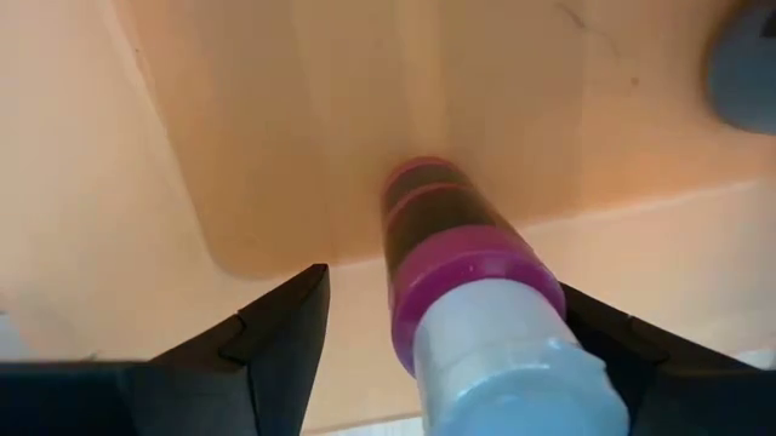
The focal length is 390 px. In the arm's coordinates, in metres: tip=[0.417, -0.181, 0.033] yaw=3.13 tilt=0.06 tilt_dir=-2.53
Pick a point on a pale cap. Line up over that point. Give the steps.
Pale cap: at (467, 298)
Where the gripper would land: (408, 228)
Offset right in the image: about 0.002 m
Offset up in the image: about 0.017 m (measured parallel to the ground, though from here the point appears below the landing spot)
Image right, in the arm's axes = (cos(yaw), sin(yaw)) = (cos(3.13), sin(3.13)) = (-1.000, 0.012)
Image up, in the arm's axes = (-sin(yaw), cos(yaw)) = (-0.012, -1.000)
Move = offset right * image right + offset up * image up = 0.002 * (-1.000, 0.012) + 0.017 * (-0.012, -1.000) = (-0.002, -0.017) m
New position = tip + move = (0.417, -0.181) + (-0.002, -0.017) = (0.415, -0.198) m
Length of the move = sqrt((-0.002)^2 + (-0.017)^2) = 0.017 m
Lined up already (within 0.02 m)? 0.017 < 0.02, so yes
